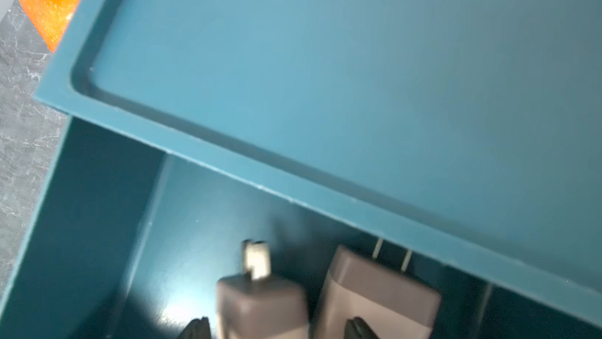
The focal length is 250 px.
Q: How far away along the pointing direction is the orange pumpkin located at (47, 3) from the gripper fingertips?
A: 19.4 centimetres in the pointing direction.
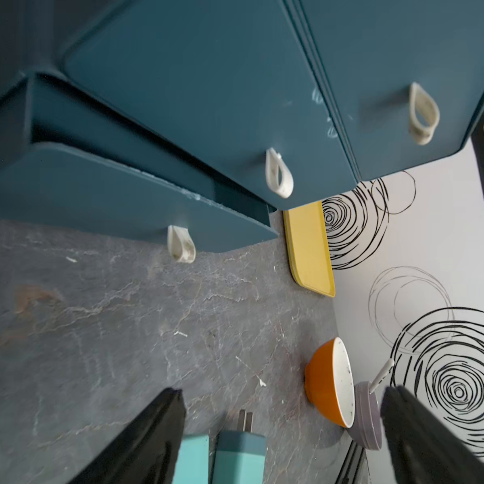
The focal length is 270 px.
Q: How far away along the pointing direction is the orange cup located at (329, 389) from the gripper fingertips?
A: 18.4 centimetres in the pointing direction.
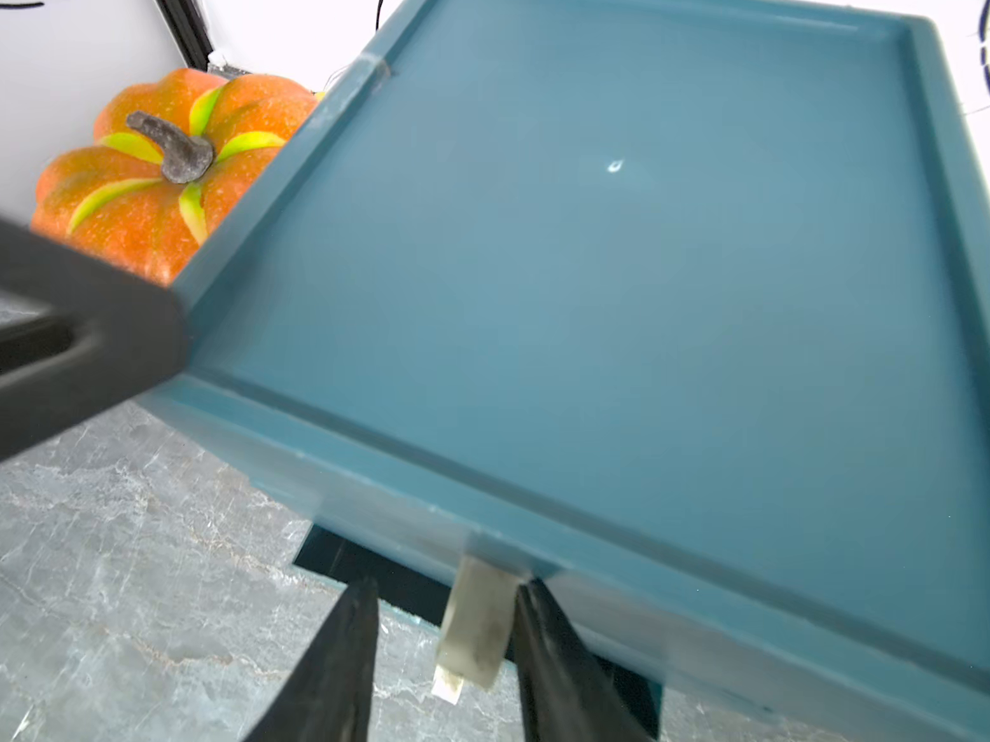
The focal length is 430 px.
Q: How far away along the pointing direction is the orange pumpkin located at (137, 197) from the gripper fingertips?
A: 20.6 centimetres in the pointing direction.
